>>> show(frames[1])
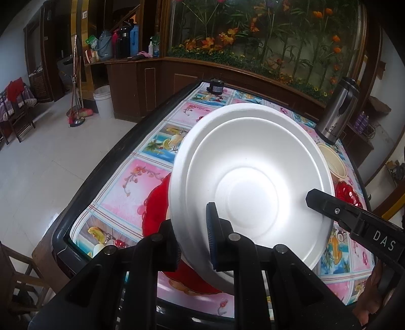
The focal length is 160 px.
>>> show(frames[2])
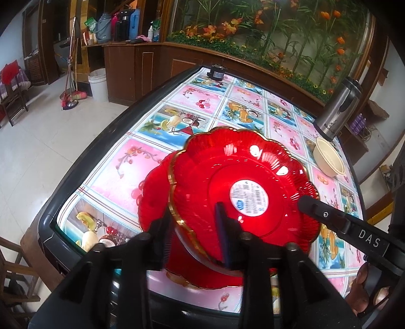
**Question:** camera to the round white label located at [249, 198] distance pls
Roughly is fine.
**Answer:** around 6 inches

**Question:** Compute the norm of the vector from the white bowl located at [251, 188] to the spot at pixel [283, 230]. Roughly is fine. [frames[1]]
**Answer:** around 2 inches

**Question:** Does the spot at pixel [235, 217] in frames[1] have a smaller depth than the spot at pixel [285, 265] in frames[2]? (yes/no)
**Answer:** no

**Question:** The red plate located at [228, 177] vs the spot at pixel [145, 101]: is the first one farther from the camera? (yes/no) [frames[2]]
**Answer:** no

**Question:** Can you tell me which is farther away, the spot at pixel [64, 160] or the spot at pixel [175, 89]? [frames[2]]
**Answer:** the spot at pixel [64, 160]

